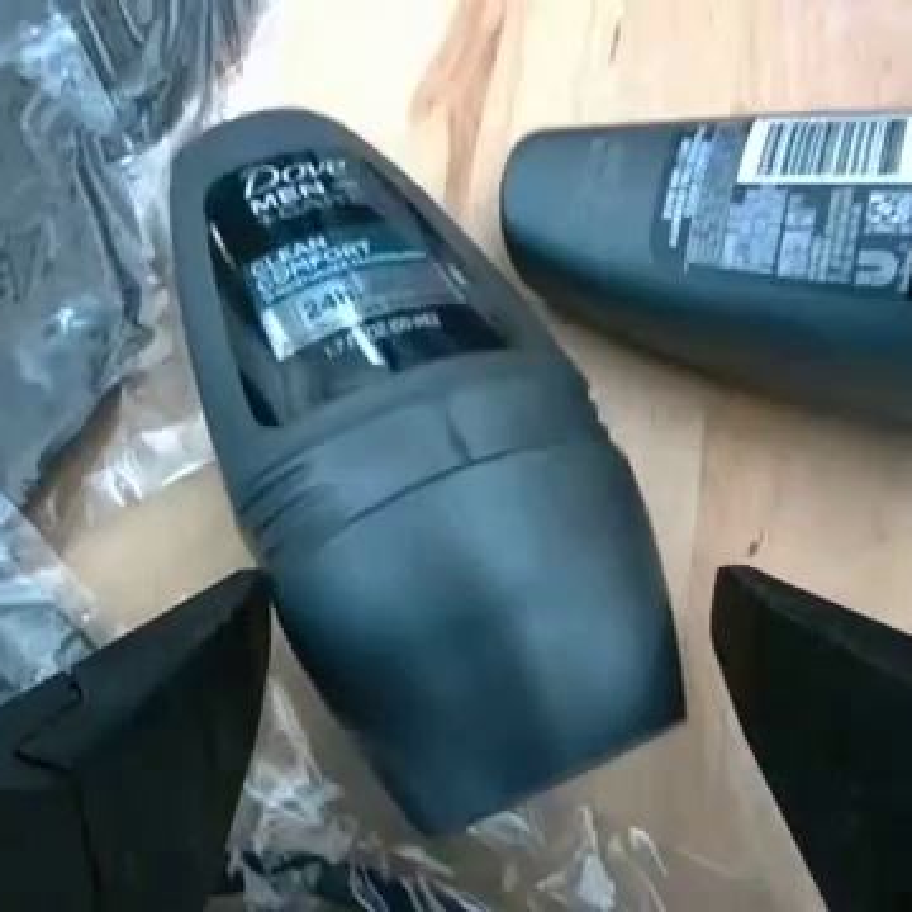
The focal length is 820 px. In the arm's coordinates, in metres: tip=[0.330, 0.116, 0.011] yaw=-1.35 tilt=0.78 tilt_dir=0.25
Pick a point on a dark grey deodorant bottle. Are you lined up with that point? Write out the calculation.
Dark grey deodorant bottle: at (419, 583)
Where the gripper would land if lowered straight down: (488, 599)
Gap right in the picture ≈ -0.009 m
Gap up in the picture ≈ -0.004 m
Picture right, in the arm's axes = (cos(yaw), sin(yaw)) = (cos(-1.35), sin(-1.35)) = (0.219, -0.976)
Picture up, in the arm's axes = (-sin(yaw), cos(yaw)) = (0.976, 0.219)
Move = gap right × picture right + gap up × picture up = -0.009 × (0.219, -0.976) + (-0.004) × (0.976, 0.219) = (-0.006, 0.008) m
Goal = tip + move = (0.330, 0.116) + (-0.006, 0.008) = (0.324, 0.124) m
Length of the move = √((-0.006)² + 0.008²) = 0.010 m
Lined up (within 0.02 m)? 0.010 < 0.02, so yes
